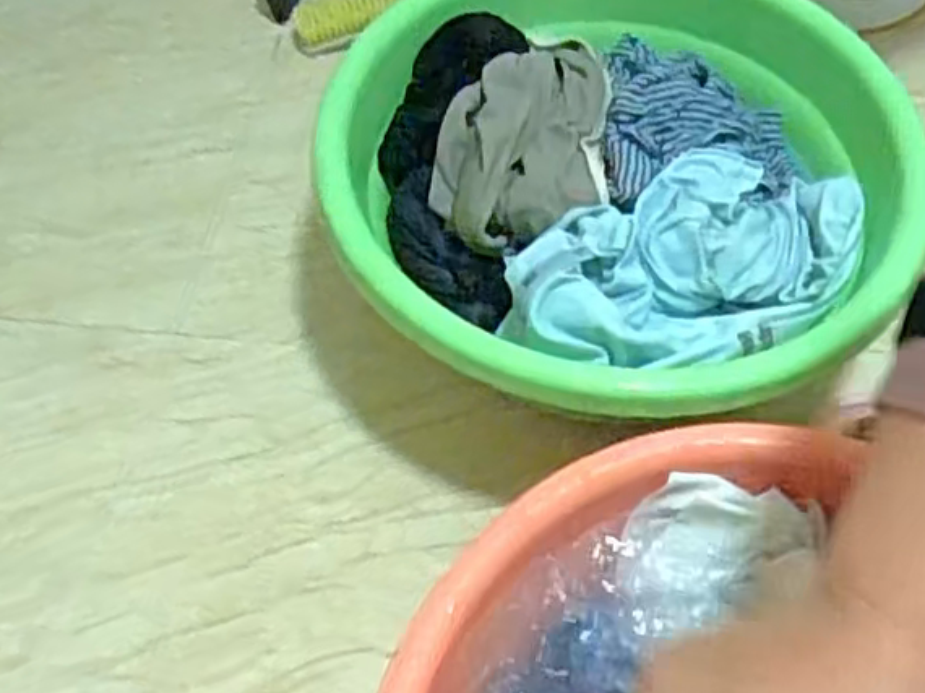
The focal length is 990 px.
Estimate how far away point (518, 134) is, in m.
0.615
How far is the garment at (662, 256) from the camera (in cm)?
59.2
